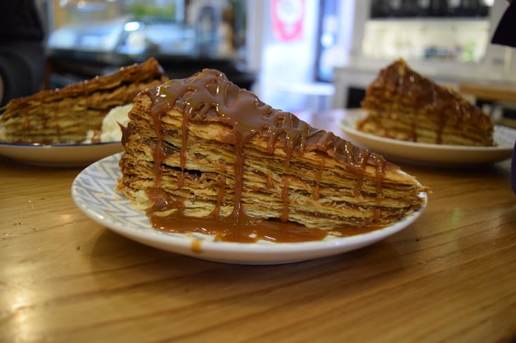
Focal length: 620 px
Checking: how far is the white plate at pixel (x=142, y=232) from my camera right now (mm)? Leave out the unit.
274

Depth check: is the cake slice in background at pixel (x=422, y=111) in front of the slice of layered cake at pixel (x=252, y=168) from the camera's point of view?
Nope.

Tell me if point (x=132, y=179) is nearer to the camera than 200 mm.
Nope.

